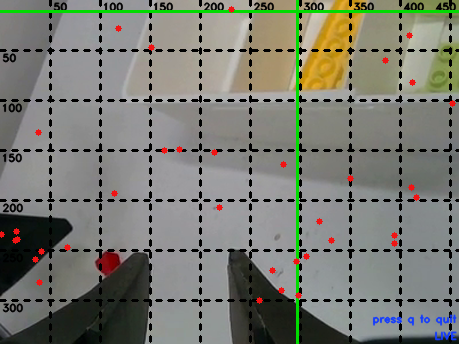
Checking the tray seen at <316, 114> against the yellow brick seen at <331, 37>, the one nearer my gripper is the tray.
